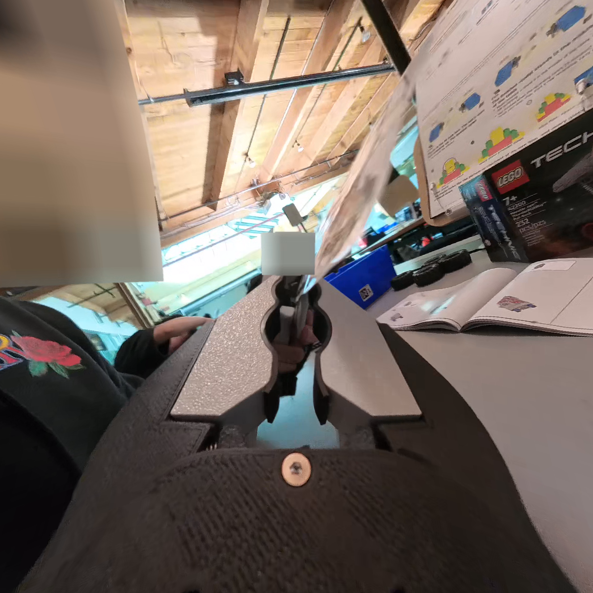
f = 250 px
1. What distance separates the spot at x=350, y=384 from the camera?
A. 3 inches B. 1 inch
A.
2. If you stretched a string from the spot at x=248, y=56 straight to the spot at x=292, y=287, how long would it be?
A. 101 inches B. 205 inches C. 144 inches
C.
3. I need the actual distance from the spot at x=566, y=109 to the spot at x=350, y=384, not the on-screen one.
A. 35 inches B. 21 inches
B.
